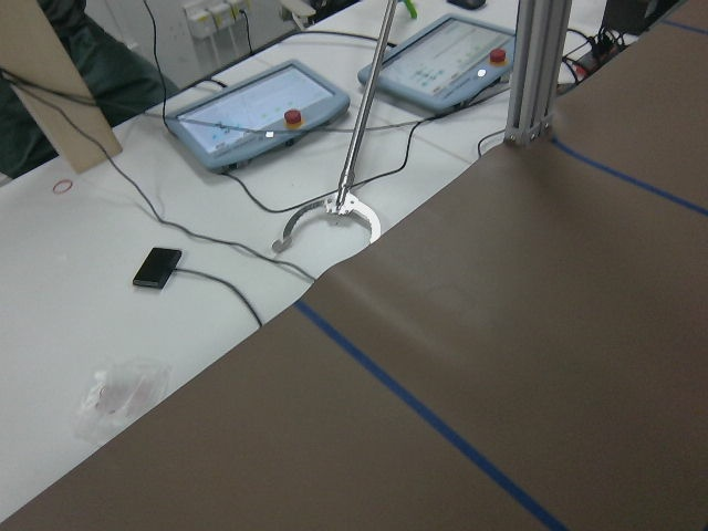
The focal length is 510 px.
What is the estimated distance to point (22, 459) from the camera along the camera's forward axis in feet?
1.75

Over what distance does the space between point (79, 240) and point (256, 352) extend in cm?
39.4

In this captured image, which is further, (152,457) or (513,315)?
(513,315)

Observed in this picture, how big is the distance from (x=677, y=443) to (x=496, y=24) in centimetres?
87.3

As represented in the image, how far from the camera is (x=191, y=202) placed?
770 mm

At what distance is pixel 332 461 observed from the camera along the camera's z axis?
1.445 feet

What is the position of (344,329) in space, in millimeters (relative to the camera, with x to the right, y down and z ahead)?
(-10, 63, 524)

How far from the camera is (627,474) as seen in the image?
413 millimetres

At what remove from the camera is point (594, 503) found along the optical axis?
0.40 metres

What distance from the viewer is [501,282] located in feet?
1.78

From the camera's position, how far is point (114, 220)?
0.76 meters

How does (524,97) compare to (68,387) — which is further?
(524,97)

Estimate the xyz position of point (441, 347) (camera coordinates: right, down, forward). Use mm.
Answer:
(85, 78, 500)

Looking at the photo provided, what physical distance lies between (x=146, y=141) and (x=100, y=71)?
21.1 centimetres

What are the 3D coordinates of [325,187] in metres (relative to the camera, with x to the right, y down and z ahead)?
(-0.042, -0.120, 0.765)

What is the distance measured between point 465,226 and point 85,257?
0.52m

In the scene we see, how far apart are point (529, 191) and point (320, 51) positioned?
0.62 meters

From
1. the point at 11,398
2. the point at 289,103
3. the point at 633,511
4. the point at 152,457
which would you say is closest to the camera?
the point at 633,511

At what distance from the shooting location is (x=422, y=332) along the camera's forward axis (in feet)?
1.68

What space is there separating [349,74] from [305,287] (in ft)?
1.71

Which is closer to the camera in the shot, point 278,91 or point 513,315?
point 513,315

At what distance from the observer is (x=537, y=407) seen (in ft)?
1.49

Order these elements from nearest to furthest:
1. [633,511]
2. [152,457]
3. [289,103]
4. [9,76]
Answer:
1. [633,511]
2. [152,457]
3. [9,76]
4. [289,103]
